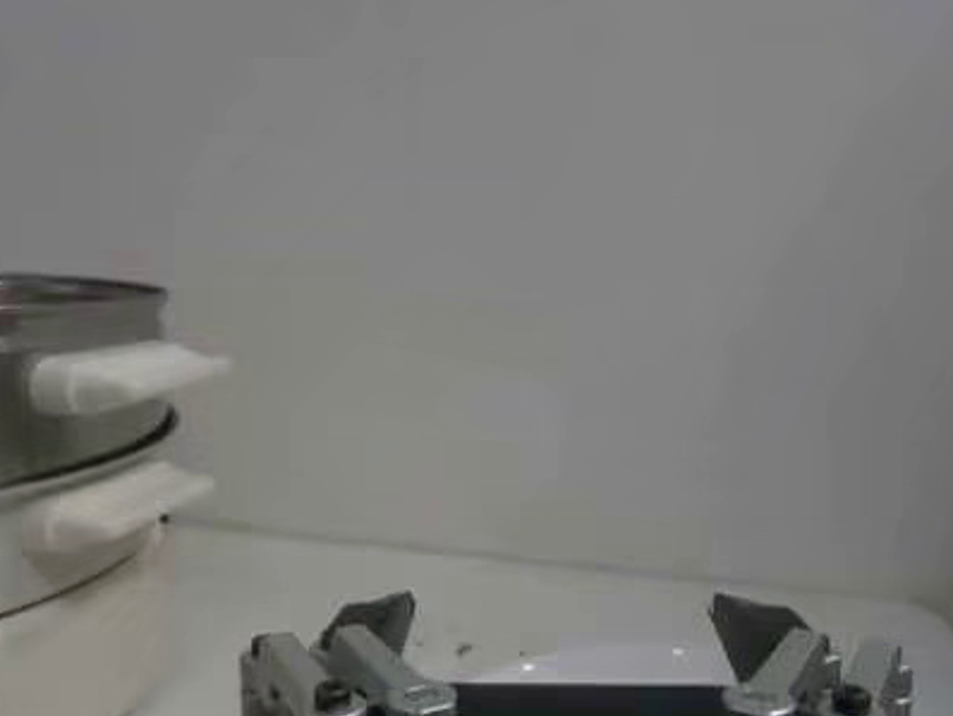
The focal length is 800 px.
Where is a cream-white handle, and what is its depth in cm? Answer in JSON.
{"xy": [85, 384], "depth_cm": 31.5}
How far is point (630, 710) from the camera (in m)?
0.160
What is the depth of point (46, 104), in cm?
63.9
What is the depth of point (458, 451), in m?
0.631
